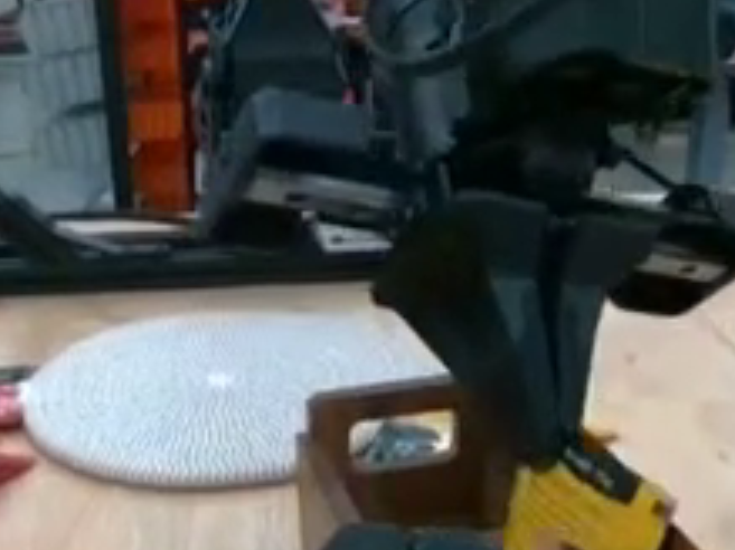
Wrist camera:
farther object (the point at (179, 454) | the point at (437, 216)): the point at (179, 454)
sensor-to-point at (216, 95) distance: 25.7 in
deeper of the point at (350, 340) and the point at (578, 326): the point at (350, 340)
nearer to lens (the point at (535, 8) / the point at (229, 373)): the point at (535, 8)
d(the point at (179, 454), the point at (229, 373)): 3.5 in
